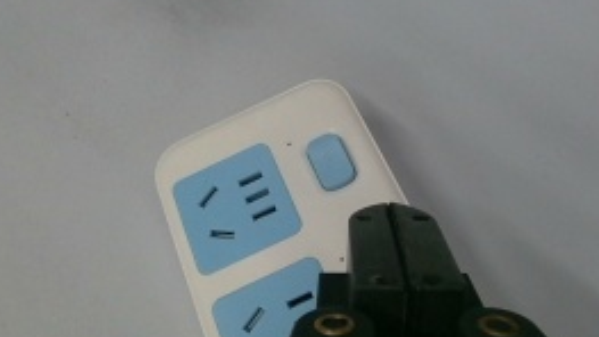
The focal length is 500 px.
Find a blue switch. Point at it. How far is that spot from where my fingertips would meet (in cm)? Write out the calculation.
Where the fingertips would meet: pixel (375, 235), depth ≈ 11.2 cm
Blue switch: pixel (331, 158), depth ≈ 15.3 cm
Forward = object depth - fingertip depth = 15.3 - 11.2 = 4.1 cm
Right of the fingertips ≈ -1.0 cm
Down from the fingertips ≈ -2.2 cm
Distance = sqrt(forward^2 + right^2 + down^2) = sqrt(4.1^2 + (-1.0)^2 + (-2.2)^2) = 4.8 cm
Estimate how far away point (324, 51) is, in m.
0.20
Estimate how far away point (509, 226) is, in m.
0.17
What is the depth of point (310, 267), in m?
0.14
